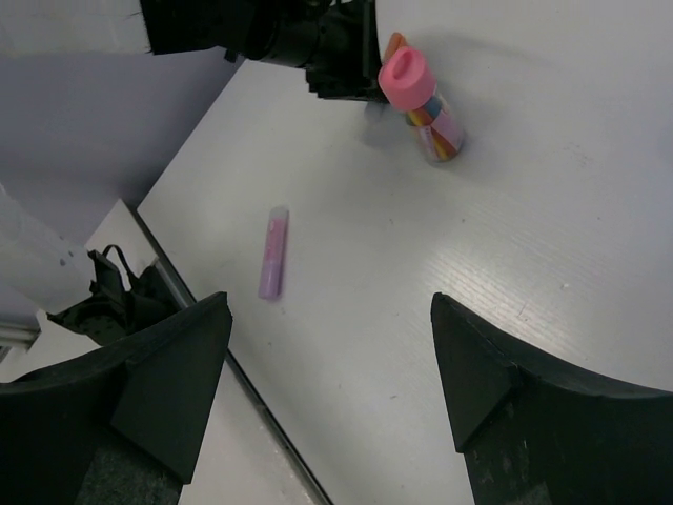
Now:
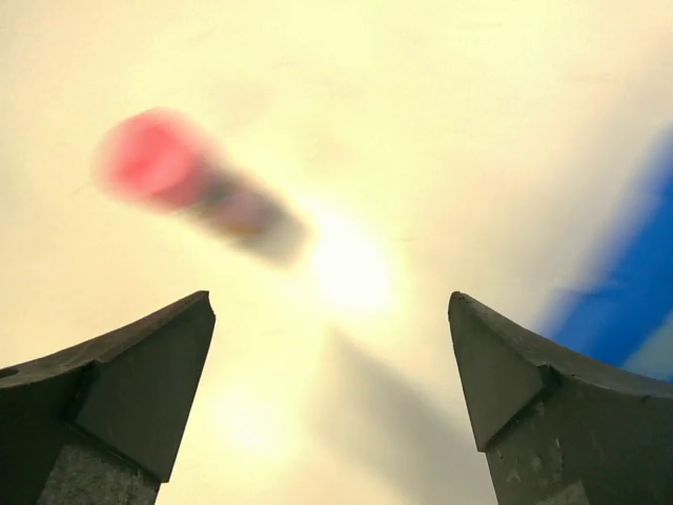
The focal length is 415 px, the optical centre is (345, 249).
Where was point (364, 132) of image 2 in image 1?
[541, 79]
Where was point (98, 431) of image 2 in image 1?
on the gripper
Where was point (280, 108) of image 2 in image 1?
[475, 74]
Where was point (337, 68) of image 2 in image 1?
[519, 42]
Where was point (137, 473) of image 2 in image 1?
on the gripper
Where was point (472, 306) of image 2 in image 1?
on the gripper
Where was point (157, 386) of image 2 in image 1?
on the gripper
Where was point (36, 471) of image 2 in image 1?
on the gripper
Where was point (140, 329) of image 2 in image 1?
on the gripper
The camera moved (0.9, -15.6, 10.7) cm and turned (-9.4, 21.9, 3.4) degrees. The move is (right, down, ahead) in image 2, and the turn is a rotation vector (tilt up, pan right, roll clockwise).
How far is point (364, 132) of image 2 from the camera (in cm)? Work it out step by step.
Same point in image 1: (541, 79)
Lens distortion: small
Corrected for the turn = (541, 79) rotated by (9.4, -21.9, -3.4) degrees = (366, 7)
Parallax in y = 7 - 132 = -125 px
Pixels from centre = 7 - 249 = -242 px
Depth = (focal length * move down - pixels from centre * move ahead) / parallax = (415 * (-15.6) - (-242) * 10.7) / (-125) = (-6474 - (-2589.4)) / (-125) = -3884.6 / (-125) = 31.1 cm
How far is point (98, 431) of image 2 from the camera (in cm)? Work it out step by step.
Same point in image 1: it moves with the camera, so can't triangulate
Depth by eye: about 8.2 cm
